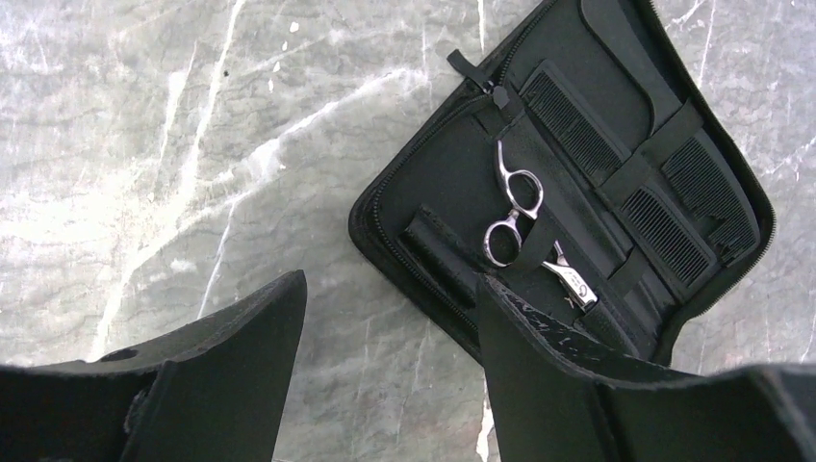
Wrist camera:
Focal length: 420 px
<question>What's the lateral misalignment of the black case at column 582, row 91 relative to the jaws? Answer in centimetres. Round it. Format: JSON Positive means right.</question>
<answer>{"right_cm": 10}</answer>
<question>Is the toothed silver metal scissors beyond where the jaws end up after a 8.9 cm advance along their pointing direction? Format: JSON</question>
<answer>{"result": false}</answer>
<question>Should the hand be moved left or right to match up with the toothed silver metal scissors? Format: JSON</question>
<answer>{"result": "right"}</answer>
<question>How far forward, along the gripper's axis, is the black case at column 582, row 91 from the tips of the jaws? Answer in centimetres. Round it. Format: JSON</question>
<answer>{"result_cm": 13}</answer>
